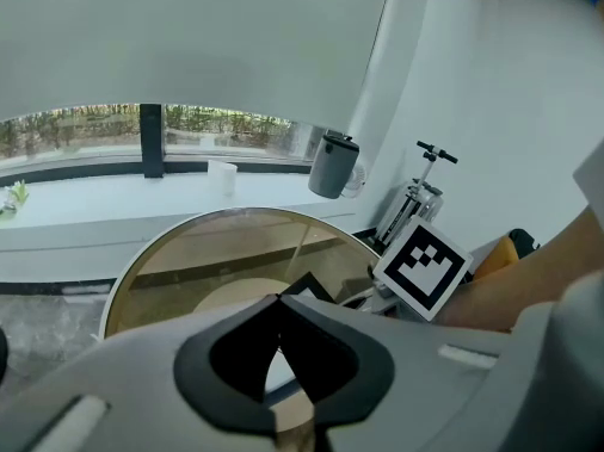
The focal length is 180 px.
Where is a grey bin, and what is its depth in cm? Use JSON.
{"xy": [332, 163], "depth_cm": 78.8}
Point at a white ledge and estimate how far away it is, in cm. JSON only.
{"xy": [112, 211], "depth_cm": 44.1}
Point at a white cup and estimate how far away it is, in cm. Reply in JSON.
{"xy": [221, 173], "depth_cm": 62.1}
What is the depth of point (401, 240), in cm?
14.0
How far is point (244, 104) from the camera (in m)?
0.62
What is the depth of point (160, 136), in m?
0.57
